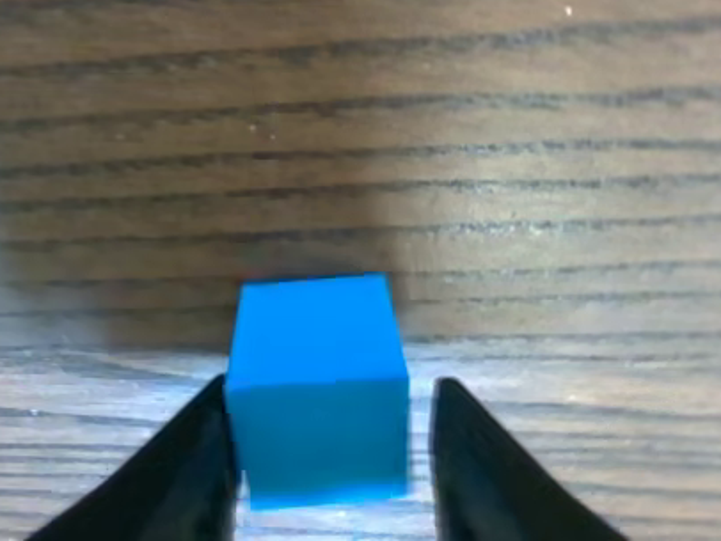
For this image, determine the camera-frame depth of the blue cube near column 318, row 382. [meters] 0.078 m
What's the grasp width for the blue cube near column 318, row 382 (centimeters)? 2.5 cm
